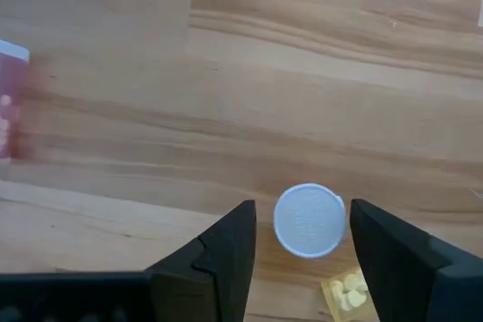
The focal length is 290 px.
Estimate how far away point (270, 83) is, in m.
0.172
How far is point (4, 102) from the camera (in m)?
0.171
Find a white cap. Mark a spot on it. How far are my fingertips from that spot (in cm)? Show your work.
Where the fingertips would meet: at (308, 211), depth: about 10.9 cm
White cap: at (309, 208), depth: about 11.1 cm
Ahead = object depth - fingertip depth = 11.1 - 10.9 = 0.2 cm
Right of the fingertips: about 0.0 cm
Down from the fingertips: about -0.1 cm
Total distance = sqrt(ahead^2 + right^2 + down^2) = sqrt(0.2^2 + 0.0^2 + (-0.1)^2) = 0.2 cm
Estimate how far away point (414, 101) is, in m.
0.172
